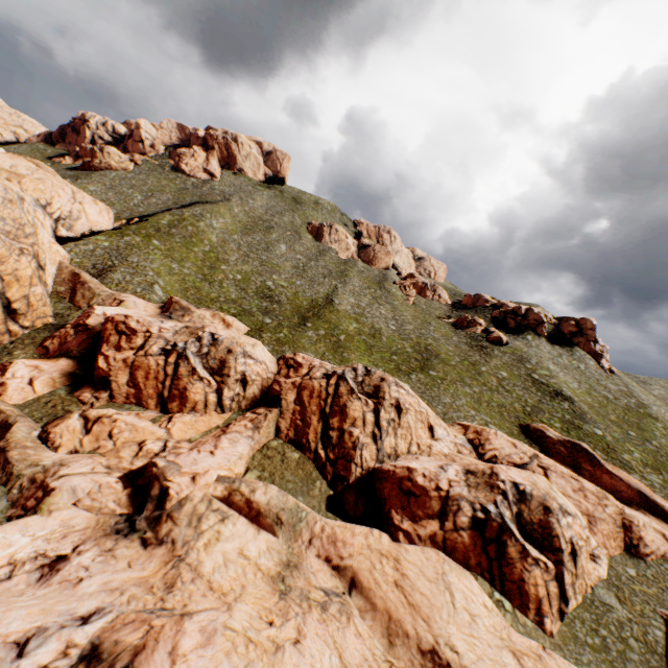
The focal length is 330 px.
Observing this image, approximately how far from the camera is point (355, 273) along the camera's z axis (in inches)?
3088

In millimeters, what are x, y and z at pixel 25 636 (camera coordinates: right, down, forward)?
(-11319, 11089, 12258)

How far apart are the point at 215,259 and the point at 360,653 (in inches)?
2368

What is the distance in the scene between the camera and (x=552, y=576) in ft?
76.5

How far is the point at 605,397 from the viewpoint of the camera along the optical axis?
2233 inches

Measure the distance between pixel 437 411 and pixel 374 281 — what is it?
1667 inches

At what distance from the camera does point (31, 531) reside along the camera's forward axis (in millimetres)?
18484

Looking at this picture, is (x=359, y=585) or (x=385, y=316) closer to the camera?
(x=359, y=585)

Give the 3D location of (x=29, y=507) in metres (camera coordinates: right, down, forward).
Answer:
(-18.39, 10.50, 20.19)

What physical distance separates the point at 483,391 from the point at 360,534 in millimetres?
34443

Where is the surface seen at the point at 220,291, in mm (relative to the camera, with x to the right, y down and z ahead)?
(-19263, -7190, 56812)

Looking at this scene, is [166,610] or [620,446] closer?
[166,610]

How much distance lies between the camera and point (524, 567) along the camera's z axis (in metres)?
23.0

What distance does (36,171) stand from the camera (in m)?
46.5

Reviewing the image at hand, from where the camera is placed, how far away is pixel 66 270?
43844mm

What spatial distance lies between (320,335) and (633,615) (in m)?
42.1

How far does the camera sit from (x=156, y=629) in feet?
42.4

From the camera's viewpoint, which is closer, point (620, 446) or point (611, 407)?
point (620, 446)

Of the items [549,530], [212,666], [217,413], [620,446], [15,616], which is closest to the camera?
[212,666]

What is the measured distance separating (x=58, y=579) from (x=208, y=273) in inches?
1950

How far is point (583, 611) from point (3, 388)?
48.5 metres

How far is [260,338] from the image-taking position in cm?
4772

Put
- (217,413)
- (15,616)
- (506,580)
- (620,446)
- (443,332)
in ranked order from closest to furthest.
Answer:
(15,616) → (506,580) → (217,413) → (620,446) → (443,332)
